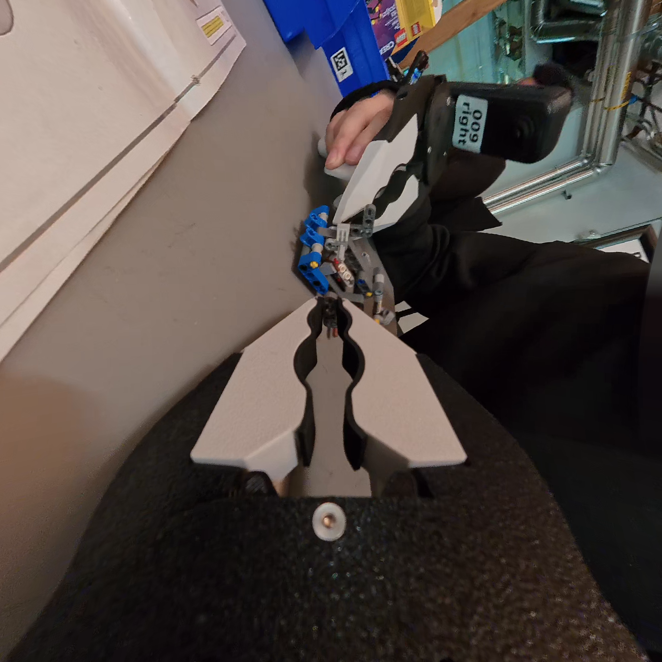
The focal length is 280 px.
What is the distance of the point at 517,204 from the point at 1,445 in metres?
4.610

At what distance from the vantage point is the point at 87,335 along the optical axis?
78mm

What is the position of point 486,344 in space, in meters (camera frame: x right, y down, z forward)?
(0.189, 0.017, 0.337)

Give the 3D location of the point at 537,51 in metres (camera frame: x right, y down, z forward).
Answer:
(2.666, -3.615, 3.589)

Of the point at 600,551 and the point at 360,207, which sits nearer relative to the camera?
the point at 360,207

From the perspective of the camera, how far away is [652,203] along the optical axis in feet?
9.066

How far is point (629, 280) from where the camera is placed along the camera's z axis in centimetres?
31.3

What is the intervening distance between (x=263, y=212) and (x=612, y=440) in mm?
342

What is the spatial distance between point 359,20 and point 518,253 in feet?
1.614

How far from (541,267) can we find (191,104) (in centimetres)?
42.6

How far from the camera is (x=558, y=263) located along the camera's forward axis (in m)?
0.368

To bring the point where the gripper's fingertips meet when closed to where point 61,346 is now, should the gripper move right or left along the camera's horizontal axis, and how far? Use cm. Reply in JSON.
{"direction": "left", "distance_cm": 7.0}

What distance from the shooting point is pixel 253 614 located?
0.040m

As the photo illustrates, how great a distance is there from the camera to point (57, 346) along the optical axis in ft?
0.234

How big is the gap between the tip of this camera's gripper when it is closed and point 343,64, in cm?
62.9

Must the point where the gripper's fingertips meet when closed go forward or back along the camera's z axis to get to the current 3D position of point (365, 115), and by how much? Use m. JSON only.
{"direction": "forward", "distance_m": 0.064}

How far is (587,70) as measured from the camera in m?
3.168

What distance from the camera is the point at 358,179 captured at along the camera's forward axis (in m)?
0.189

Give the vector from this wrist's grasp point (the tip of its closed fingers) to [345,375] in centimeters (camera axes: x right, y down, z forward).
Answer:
(1.1, 4.9, 6.3)

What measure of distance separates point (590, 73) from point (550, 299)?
15.631ft

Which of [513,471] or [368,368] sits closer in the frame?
[513,471]

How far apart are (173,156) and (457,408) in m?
0.148

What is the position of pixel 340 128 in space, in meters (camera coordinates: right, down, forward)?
(0.007, -0.157, 0.216)

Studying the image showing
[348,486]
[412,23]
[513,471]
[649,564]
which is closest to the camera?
[513,471]

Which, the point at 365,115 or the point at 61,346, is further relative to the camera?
the point at 365,115

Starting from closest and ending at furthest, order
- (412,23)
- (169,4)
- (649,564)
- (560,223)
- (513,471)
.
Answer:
(513,471) < (169,4) < (649,564) < (412,23) < (560,223)

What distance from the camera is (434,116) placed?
0.214m
